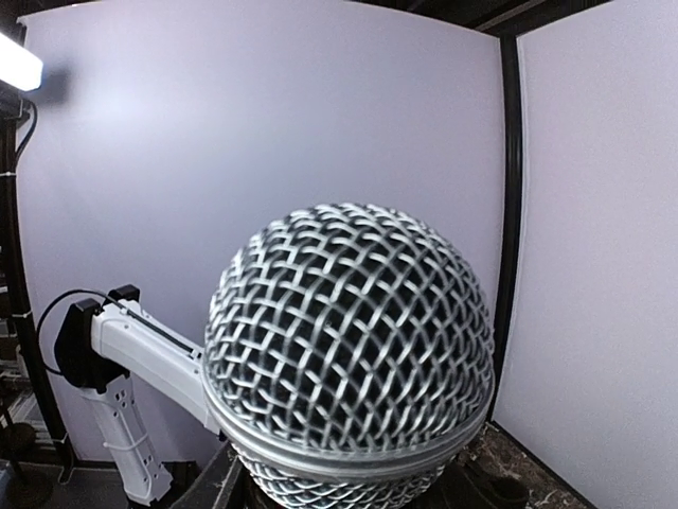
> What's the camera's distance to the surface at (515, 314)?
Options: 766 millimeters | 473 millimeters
766 millimeters
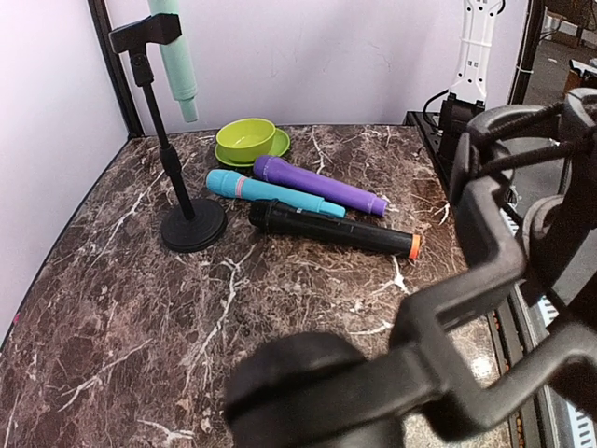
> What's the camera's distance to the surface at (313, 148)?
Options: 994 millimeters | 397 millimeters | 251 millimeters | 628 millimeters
628 millimeters
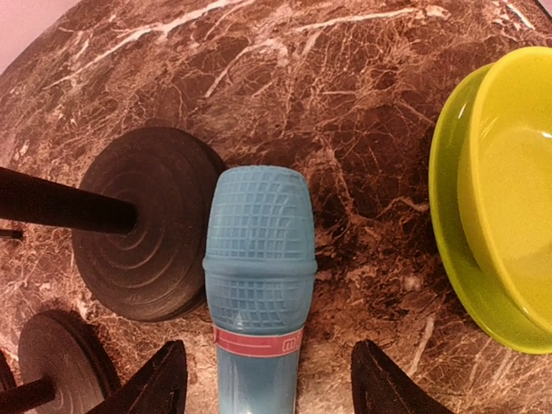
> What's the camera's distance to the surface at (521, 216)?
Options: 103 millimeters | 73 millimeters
103 millimeters
